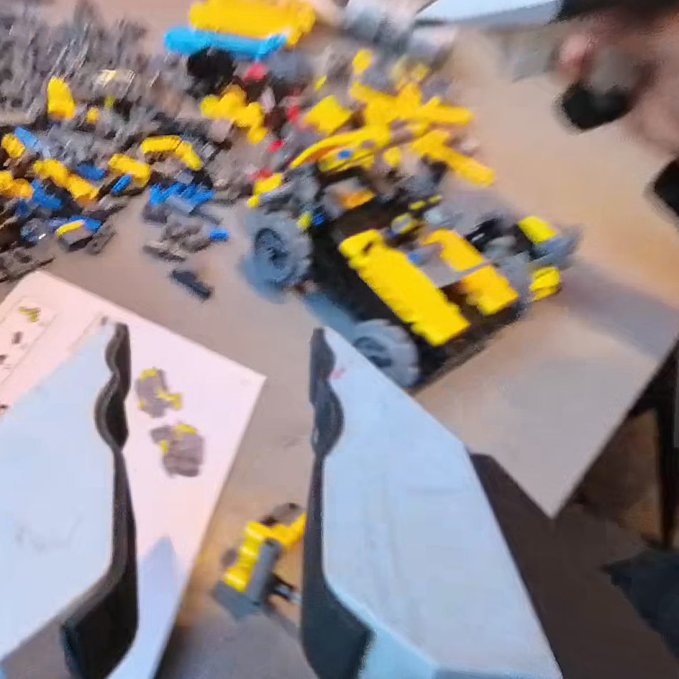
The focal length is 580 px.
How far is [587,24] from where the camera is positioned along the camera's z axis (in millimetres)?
337

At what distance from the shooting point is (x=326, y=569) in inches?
2.86

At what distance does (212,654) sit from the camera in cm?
19.7

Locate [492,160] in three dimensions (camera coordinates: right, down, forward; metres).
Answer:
(0.115, -0.143, 0.528)

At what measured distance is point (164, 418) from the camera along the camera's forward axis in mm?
245

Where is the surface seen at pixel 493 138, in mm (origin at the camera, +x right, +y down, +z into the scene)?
(121, -169, 554)

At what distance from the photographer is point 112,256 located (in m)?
0.292

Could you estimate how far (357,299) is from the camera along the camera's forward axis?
31.4 centimetres

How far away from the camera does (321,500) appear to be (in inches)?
3.32

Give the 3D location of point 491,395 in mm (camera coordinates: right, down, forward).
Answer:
(79, 34, 347)

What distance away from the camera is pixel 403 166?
1.527ft

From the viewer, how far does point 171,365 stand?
0.265 m
